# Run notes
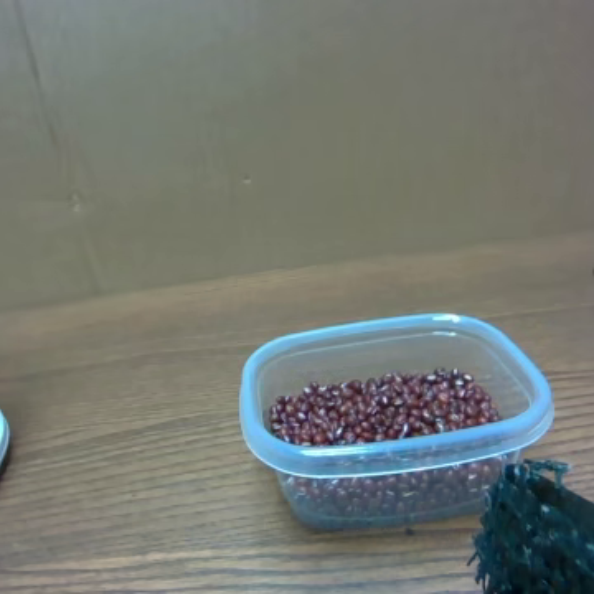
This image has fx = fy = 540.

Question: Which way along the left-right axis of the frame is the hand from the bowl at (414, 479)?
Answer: left

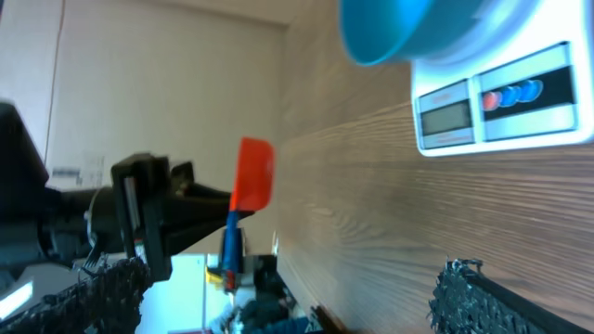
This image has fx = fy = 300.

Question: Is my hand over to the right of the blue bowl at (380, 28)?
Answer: no

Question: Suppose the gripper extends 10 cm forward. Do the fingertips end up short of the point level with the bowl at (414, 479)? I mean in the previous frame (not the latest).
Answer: yes

